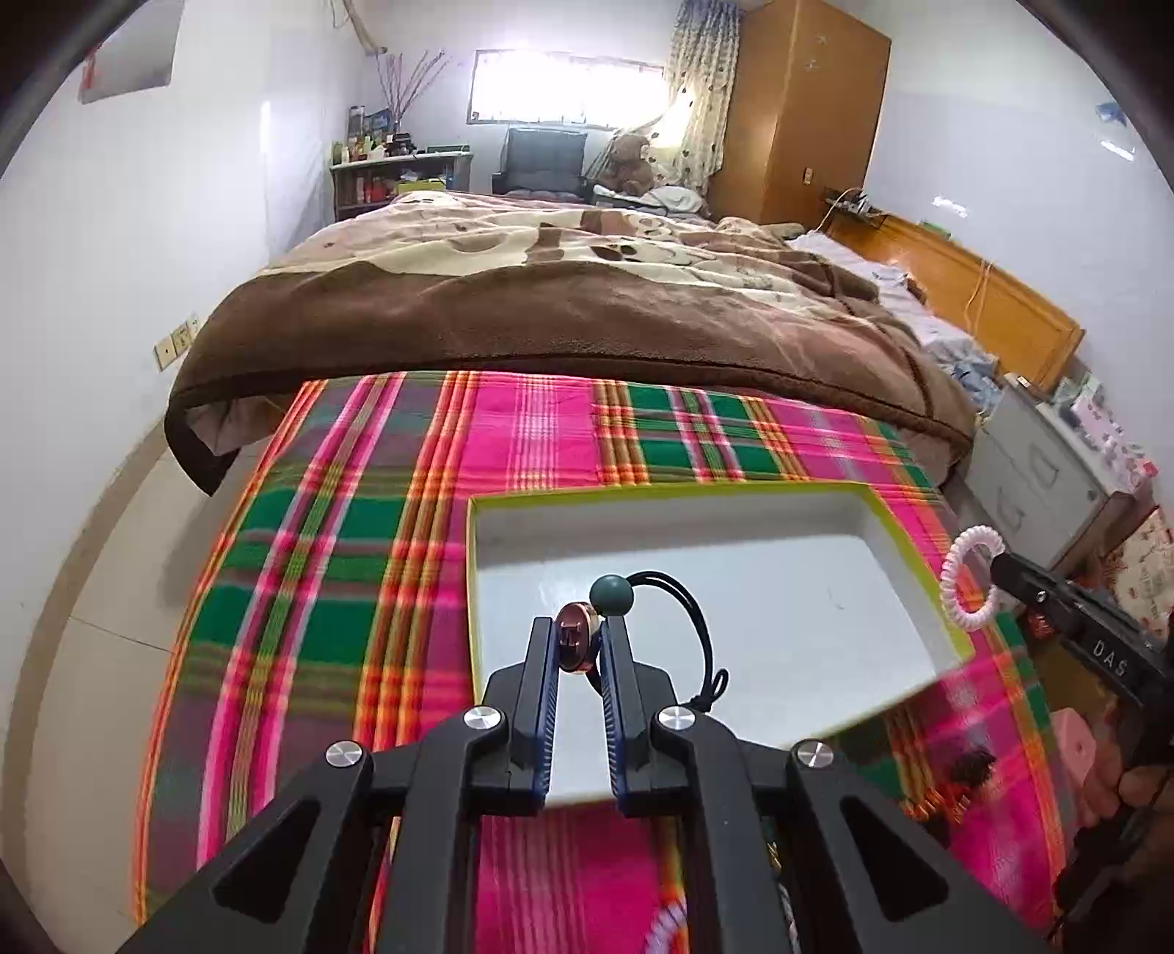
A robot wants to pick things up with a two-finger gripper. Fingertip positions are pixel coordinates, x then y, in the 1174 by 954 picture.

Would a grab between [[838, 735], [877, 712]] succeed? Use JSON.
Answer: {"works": false, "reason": "too_narrow"}

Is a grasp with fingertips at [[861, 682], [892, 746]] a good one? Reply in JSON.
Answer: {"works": true}

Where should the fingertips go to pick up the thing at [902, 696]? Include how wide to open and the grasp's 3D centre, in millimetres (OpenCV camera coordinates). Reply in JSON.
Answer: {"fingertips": [[858, 697], [875, 739]], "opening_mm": 26, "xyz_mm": [149, 107, 183]}

